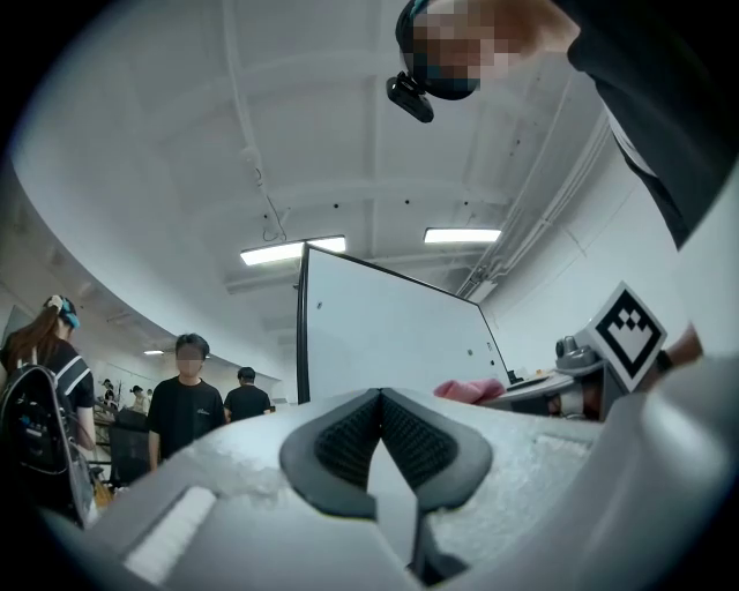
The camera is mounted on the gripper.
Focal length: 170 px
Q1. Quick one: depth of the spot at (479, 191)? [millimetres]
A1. approx. 2378 millimetres

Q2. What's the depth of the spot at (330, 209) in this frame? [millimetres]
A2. approx. 2342 millimetres

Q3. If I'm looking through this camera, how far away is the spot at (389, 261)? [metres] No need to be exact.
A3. approx. 3.15 metres

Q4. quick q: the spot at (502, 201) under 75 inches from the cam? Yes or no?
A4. no

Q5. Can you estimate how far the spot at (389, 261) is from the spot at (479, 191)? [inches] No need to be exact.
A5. approx. 78 inches

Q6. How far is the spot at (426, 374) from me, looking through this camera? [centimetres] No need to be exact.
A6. approx. 51 centimetres

